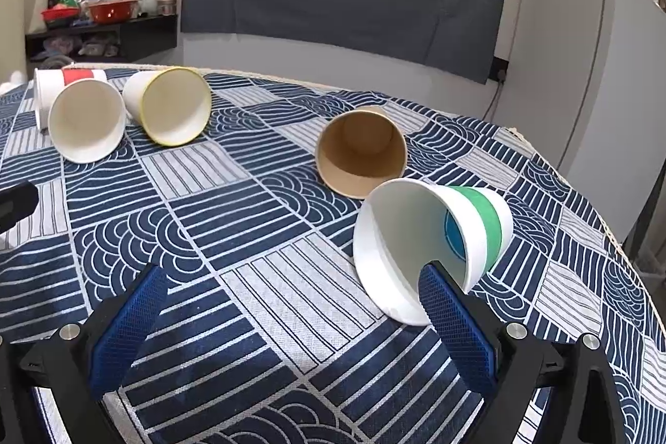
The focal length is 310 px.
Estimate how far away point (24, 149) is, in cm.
24.3
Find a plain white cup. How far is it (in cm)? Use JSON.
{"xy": [87, 113], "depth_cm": 23.7}
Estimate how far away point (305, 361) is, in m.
0.12
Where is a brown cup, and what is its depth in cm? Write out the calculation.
Pixel: (361, 150)
Edges: (320, 175), (398, 128)
Apparent span = √((398 - 320)² + (175 - 128)²) = 91 px
True span ≈ 7.1 cm
Depth = focal length · true span / apparent span = 310 · 7.1 / 91 = 24.2 cm
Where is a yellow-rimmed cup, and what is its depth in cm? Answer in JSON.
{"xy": [169, 101], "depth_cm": 26.7}
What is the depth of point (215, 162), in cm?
26.2
